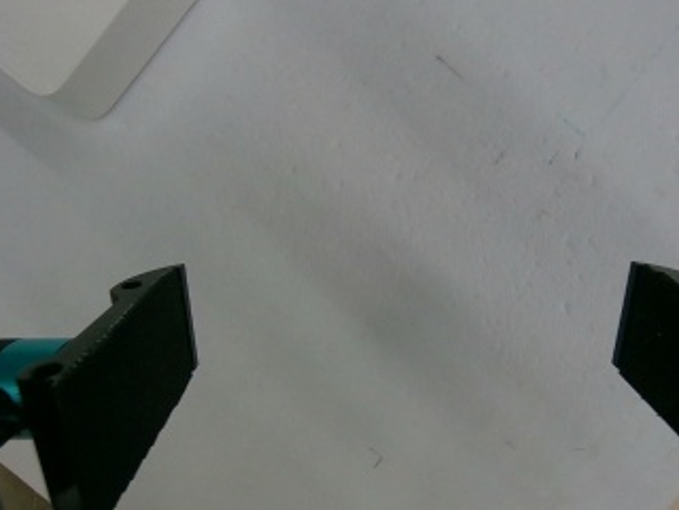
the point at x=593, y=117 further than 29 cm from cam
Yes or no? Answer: No.
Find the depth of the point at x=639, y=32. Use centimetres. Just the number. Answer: 17.2
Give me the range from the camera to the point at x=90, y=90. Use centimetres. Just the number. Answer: 16.5
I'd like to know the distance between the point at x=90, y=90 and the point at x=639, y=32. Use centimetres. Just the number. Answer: 20.5
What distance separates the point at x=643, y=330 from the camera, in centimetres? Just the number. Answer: 8.8
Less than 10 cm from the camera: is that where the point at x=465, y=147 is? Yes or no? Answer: No.
